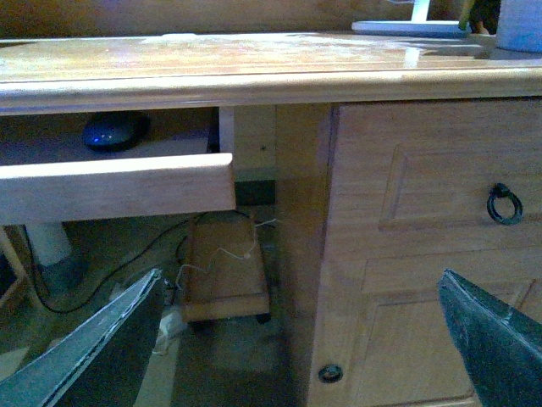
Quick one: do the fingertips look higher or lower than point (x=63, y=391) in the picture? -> higher
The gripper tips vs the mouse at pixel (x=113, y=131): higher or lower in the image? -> lower
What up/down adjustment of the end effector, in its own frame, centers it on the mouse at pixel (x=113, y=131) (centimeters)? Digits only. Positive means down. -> 2.5
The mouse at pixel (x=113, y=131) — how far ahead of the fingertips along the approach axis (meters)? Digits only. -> 0.229
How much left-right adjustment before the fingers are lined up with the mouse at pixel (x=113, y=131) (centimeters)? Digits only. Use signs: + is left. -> 15.5
